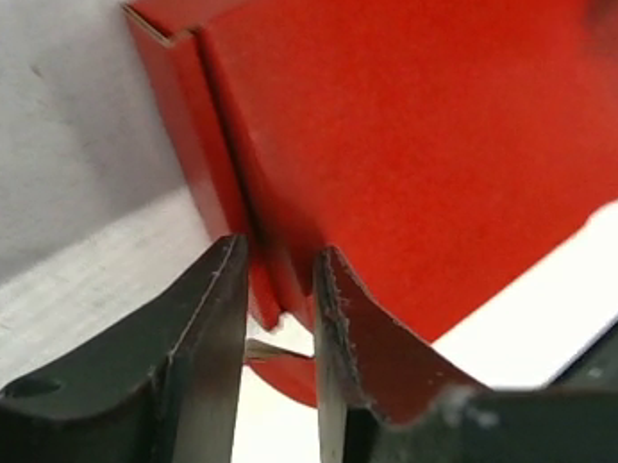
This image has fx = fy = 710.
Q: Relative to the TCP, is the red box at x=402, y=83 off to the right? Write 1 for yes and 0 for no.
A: 1
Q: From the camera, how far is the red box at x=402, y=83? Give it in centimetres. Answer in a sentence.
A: The camera is 14.9 centimetres from the red box at x=402, y=83.
